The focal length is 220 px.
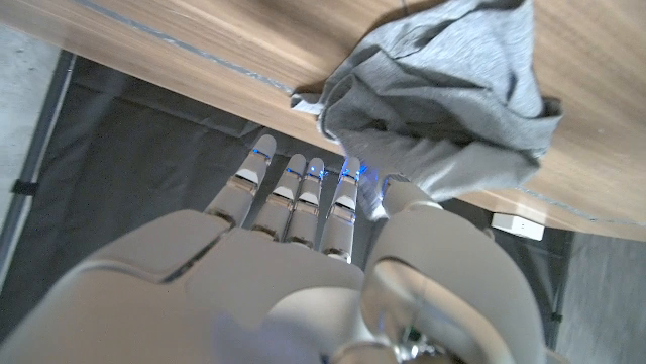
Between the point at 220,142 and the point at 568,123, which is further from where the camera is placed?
the point at 220,142

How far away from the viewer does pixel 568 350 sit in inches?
48.83

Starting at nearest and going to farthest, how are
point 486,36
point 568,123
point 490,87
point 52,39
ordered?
point 486,36 < point 490,87 < point 568,123 < point 52,39

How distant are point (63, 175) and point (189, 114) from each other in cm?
27.3

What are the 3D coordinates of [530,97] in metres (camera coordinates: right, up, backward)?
(0.172, 0.068, -0.182)

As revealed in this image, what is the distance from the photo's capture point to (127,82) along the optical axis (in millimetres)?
503

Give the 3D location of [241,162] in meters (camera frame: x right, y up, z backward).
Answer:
(-0.192, 0.058, -0.554)

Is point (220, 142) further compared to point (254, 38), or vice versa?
point (220, 142)

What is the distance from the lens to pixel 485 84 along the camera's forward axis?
18.2cm

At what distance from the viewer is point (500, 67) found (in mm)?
165

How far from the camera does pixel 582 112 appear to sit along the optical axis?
20.1 cm

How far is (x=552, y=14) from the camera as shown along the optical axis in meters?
0.132

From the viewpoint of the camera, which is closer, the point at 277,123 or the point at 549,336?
the point at 277,123

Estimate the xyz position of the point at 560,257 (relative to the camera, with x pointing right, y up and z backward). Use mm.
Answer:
(907, -241, -840)

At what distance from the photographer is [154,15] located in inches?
9.63

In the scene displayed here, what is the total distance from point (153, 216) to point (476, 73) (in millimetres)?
612

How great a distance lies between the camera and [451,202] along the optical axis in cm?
73.1

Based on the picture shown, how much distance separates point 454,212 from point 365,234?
0.331 m

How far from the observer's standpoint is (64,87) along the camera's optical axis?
1.559 feet

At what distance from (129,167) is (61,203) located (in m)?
0.141

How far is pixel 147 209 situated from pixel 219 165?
177 mm

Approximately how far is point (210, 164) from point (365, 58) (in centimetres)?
45.6

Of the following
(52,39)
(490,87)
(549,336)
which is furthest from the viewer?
(549,336)
